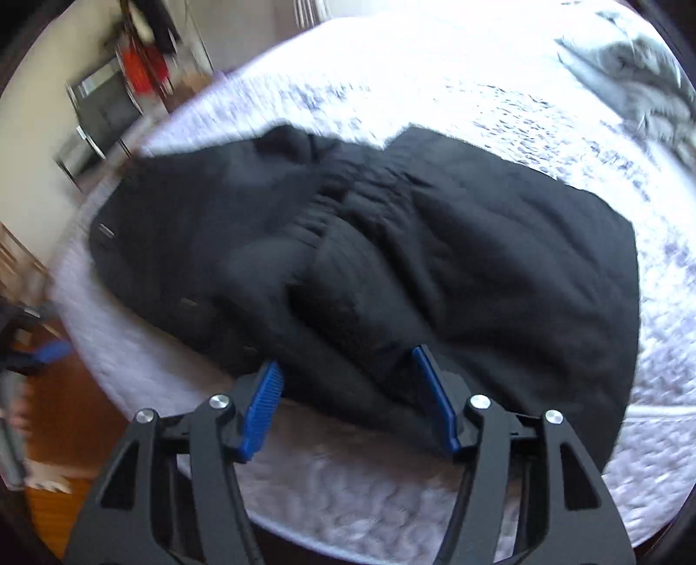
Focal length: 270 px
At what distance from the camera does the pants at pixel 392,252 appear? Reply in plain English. The pants at pixel 392,252 appears at a camera distance of 141 millimetres.
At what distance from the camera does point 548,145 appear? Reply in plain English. Point 548,145 appears at a camera distance of 287 millimetres.
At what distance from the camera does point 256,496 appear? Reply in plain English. Point 256,496 appears at a camera distance of 144 millimetres.
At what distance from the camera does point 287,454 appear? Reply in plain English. Point 287,454 appears at a camera distance of 159 millimetres.
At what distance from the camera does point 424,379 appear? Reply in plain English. Point 424,379 appears at a camera distance of 98 millimetres.
